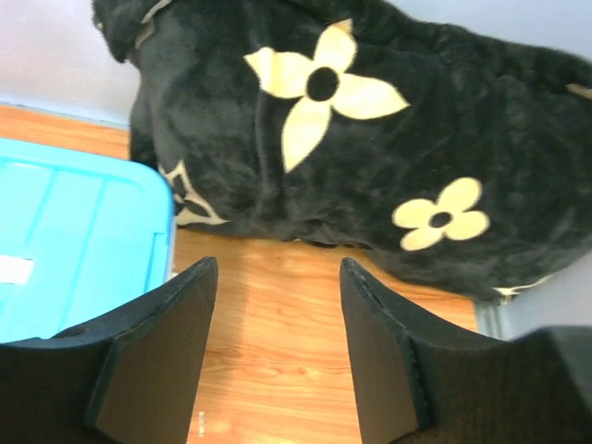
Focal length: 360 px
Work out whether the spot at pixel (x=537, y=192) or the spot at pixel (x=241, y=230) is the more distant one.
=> spot at pixel (x=241, y=230)
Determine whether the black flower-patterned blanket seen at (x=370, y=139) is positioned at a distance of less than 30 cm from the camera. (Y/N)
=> N
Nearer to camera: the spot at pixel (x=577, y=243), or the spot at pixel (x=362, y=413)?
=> spot at pixel (x=362, y=413)
